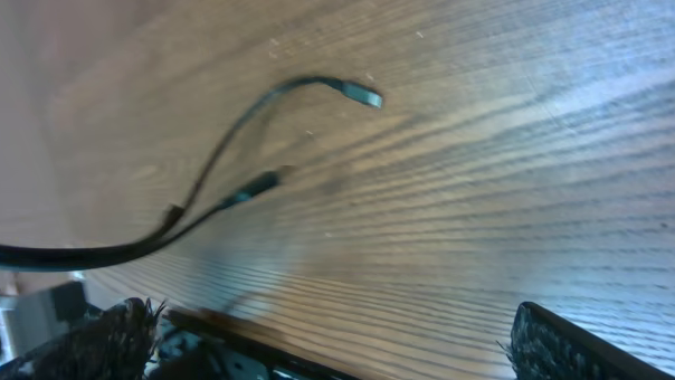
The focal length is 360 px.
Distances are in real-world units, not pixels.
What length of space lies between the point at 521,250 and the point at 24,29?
3.173 feet

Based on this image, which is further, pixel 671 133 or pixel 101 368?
pixel 671 133

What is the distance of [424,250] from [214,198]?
246mm

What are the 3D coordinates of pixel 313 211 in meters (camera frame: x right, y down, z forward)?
(-0.020, 0.018, 0.300)

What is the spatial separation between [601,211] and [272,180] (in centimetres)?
24.1

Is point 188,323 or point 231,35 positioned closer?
point 231,35

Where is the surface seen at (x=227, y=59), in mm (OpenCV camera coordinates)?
(-102, -121, 336)

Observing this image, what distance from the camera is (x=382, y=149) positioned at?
24.8cm

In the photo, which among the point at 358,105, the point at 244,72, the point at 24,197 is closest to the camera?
the point at 358,105

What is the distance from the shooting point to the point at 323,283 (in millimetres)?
309

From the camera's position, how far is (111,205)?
1.953 feet

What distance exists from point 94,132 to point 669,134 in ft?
2.275

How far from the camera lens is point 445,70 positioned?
0.211m

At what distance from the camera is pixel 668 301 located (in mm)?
166

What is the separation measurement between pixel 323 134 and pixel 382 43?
3.16 inches

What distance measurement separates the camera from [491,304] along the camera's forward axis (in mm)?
220

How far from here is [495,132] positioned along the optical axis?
0.200 meters

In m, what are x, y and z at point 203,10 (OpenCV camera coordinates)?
(-0.128, -0.172, 0.345)

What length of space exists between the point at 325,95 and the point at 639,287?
216mm

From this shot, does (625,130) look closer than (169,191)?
Yes

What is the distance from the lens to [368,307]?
0.282 metres

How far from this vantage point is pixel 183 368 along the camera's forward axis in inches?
14.51

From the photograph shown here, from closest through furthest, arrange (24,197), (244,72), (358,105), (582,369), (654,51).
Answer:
(582,369) → (654,51) → (358,105) → (244,72) → (24,197)
